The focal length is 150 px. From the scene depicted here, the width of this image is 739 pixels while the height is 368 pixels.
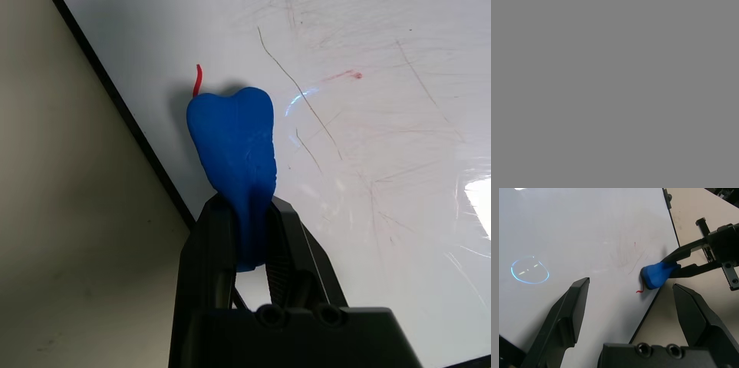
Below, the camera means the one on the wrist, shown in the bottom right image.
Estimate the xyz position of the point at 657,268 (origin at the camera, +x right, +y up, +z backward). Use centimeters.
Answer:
(5.9, 1.5, -22.7)

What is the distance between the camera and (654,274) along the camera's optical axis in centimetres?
22.2

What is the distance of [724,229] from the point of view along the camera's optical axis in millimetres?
181

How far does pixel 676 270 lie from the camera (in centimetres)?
23.5

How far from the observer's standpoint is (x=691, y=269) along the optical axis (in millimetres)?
223

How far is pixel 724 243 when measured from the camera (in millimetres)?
183

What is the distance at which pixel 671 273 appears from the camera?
0.779 ft

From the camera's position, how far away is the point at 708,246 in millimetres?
201

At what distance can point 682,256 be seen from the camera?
9.11 inches

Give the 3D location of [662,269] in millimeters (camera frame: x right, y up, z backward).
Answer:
(68, 15, -229)

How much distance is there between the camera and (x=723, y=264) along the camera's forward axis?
185 millimetres

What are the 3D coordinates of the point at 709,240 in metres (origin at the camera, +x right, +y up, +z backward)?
(0.118, 0.049, -0.192)
